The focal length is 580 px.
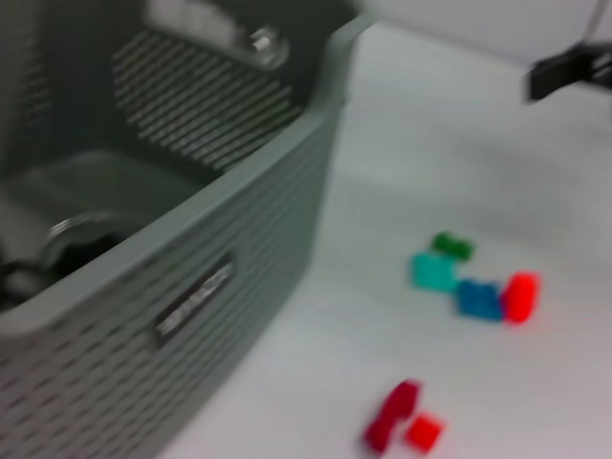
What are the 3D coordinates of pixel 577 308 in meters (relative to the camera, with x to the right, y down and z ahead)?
(0.210, 0.057, 0.446)

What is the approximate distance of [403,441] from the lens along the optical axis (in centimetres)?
33.5

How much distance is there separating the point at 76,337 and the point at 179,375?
8.6cm

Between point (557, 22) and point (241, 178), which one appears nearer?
point (241, 178)

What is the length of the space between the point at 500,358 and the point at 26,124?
38.6 cm

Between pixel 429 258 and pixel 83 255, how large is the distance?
25.0cm

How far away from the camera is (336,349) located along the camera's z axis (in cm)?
38.2

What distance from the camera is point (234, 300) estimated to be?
298 millimetres

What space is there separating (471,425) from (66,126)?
0.373m

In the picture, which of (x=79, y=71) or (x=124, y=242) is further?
(x=79, y=71)

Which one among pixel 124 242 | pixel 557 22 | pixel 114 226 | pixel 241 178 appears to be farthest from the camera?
pixel 557 22

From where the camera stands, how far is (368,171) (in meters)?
0.561

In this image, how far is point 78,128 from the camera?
1.567 feet

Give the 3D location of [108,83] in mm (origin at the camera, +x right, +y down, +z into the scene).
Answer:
(-149, -117, 458)

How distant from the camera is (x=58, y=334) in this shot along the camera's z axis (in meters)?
0.189

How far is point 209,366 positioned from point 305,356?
0.087 m

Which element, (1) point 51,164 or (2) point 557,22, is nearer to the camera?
(1) point 51,164

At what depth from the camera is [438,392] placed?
0.366 metres

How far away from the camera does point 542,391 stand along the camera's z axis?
1.238 feet

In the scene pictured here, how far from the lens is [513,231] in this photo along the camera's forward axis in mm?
515

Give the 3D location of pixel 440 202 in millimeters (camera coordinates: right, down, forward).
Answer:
(129, -29, 536)

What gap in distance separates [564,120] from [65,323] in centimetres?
67.9

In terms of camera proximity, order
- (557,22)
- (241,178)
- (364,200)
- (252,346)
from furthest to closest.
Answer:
1. (557,22)
2. (364,200)
3. (252,346)
4. (241,178)
